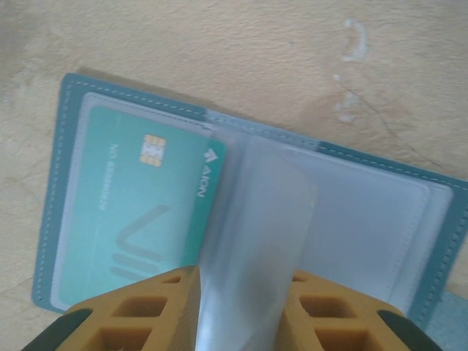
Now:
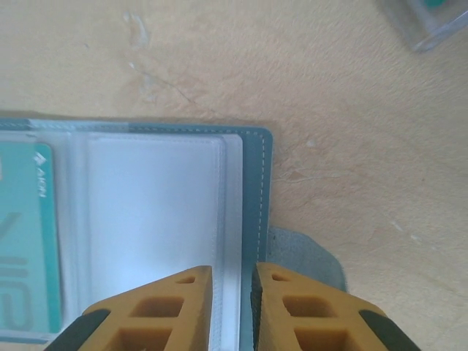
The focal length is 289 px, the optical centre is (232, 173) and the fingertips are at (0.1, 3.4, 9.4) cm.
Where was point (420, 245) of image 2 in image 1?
out of view
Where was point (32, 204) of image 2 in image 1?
[186, 201]
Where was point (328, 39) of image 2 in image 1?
out of view
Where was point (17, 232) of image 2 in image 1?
[159, 226]
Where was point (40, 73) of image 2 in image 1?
[228, 60]
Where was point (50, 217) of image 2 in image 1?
[201, 219]
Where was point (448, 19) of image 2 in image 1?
out of view
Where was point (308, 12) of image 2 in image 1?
out of view
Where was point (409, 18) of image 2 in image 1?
out of view
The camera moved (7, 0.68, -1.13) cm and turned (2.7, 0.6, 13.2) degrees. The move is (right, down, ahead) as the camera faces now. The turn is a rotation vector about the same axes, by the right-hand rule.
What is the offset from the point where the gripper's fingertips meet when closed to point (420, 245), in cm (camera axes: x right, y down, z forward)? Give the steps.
In image 1: out of view, so can't triangulate
Depth by eye ~ 11.8 cm
Right of the camera = (x - centre x) * depth / focal length = (420 - 232) * 11.8 / 289 = 7.7 cm
Down from the camera = (y - centre y) * depth / focal length = (245 - 173) * 11.8 / 289 = 2.9 cm
From the fingertips = (right, down, depth) - fingertips = (7.7, 2.9, 11.8) - (0.1, 3.4, 9.4) = (7.6, -0.5, 2.4) cm
Would the fingertips close on that exact spot? no
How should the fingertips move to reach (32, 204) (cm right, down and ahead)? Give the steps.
In image 1: (186, 201)
Lens distortion: small
Without the rotation = (186, 201) rotated by (-2.7, -0.6, -13.2) degrees = (192, 225)
Parallax in x = 192 - 32 = 160 px
Pixels from centre = 192 - 232 = -40 px
Depth = (focal length * move right - pixels from centre * move ahead) / parallax = (289 * 7 - (-40) * (-1.13)) / 160 = (2023 - 45.2) / 160 = 1977.8 / 160 = 12.4 cm
Right of the camera = (x - centre x) * depth / focal length = (32 - 232) * 12.4 / 289 = -8.6 cm
Down from the camera = (y - centre y) * depth / focal length = (204 - 173) * 12.4 / 289 = 1.3 cm
From the fingertips = (right, down, depth) - fingertips = (-8.6, 1.3, 12.4) - (0.1, 3.4, 9.4) = (-8.7, -2.1, 3.0) cm
Would the fingertips close on that exact spot? no
